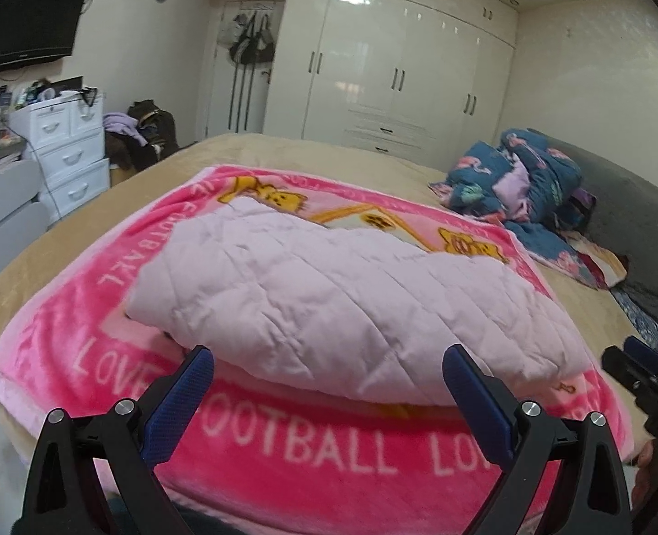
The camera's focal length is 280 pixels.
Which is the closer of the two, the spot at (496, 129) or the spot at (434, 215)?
the spot at (434, 215)
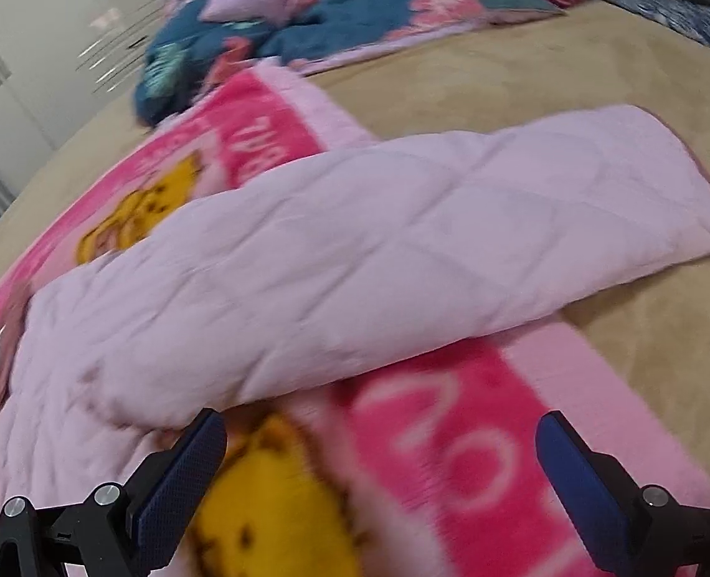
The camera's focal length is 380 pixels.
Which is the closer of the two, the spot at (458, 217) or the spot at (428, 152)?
the spot at (458, 217)
